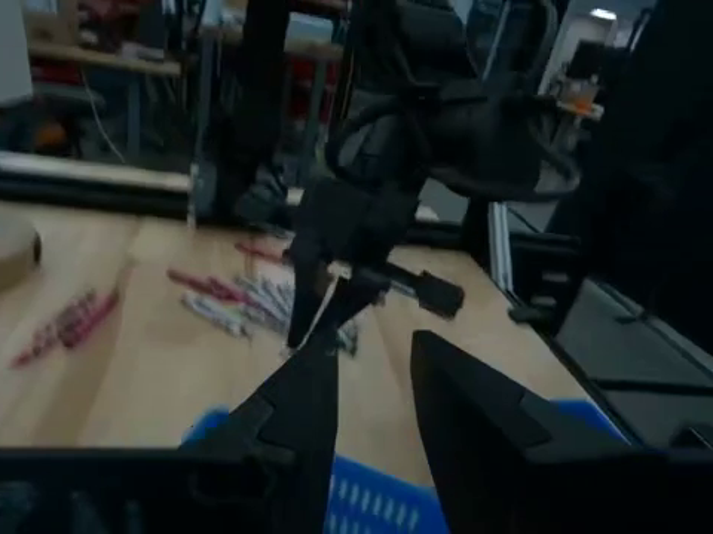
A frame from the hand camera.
Question: Per the end effector's camera, does it need to go up or down to point at the blue tray at (381, 505)?
Answer: down

